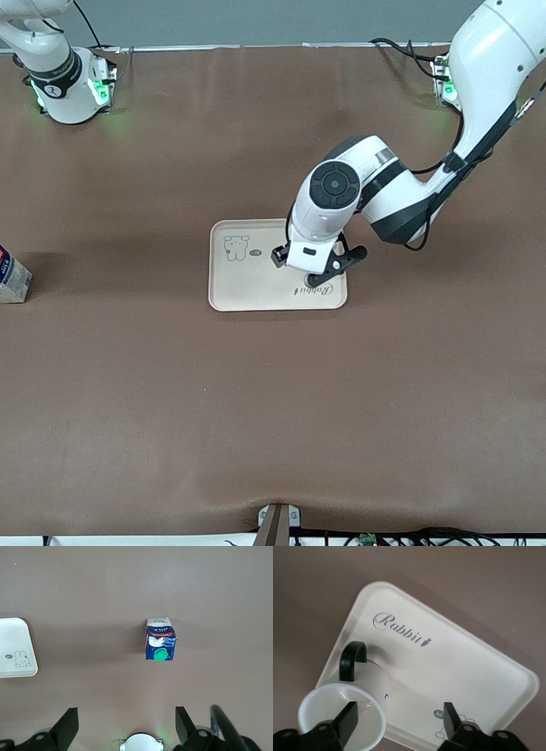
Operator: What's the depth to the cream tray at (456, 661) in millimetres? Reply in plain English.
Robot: The cream tray at (456, 661) sits about 250 millimetres away.
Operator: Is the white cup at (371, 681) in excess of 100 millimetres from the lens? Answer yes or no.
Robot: Yes
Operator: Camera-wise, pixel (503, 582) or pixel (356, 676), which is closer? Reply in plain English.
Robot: Looks like pixel (356, 676).
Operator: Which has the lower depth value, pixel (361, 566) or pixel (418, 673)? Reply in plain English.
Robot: That would be pixel (361, 566).
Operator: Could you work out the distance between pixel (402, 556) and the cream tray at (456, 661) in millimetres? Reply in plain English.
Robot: approx 164 millimetres
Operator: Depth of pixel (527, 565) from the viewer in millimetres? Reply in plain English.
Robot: About 216 millimetres.
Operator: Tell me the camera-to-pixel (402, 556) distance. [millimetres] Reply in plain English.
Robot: That's 212 millimetres.
